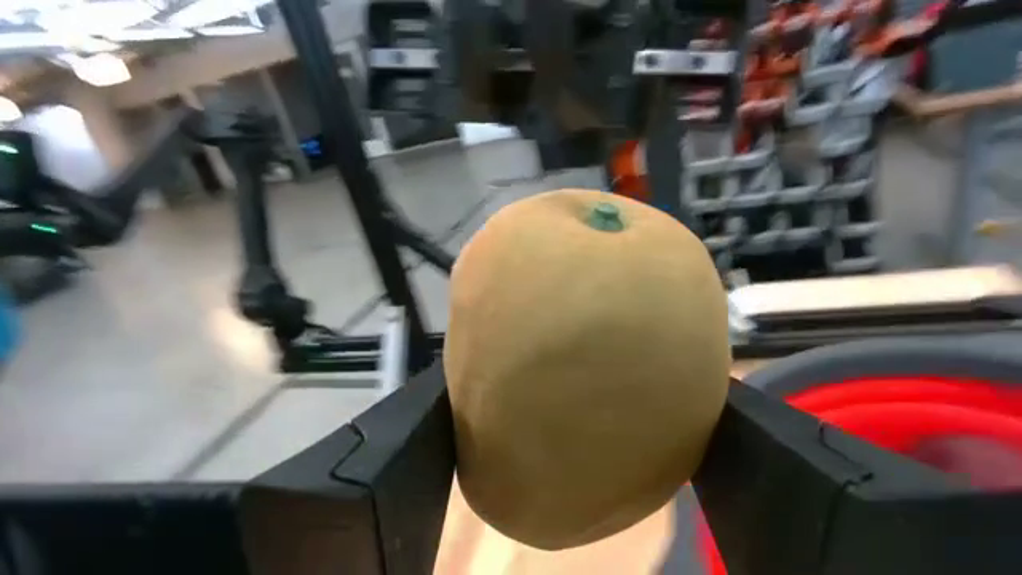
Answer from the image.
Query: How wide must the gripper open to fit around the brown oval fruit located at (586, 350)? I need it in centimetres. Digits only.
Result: 4.5
